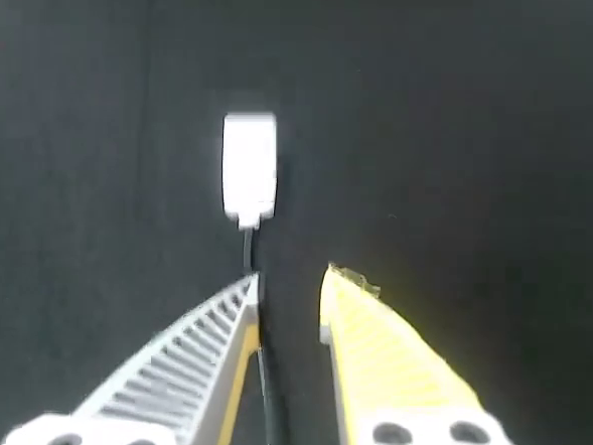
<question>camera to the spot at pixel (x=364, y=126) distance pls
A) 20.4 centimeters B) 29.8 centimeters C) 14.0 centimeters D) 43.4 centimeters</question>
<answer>B</answer>
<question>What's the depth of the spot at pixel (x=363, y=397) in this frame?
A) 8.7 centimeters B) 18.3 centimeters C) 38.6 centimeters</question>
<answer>A</answer>
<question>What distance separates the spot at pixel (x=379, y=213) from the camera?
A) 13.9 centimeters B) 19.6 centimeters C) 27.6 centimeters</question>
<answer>C</answer>
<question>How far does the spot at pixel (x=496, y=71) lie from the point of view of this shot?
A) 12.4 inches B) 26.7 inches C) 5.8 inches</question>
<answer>A</answer>
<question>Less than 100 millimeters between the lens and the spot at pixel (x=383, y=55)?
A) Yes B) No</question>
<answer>B</answer>
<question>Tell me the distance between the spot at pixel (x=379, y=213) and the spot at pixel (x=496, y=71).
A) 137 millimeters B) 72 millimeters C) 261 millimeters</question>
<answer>A</answer>
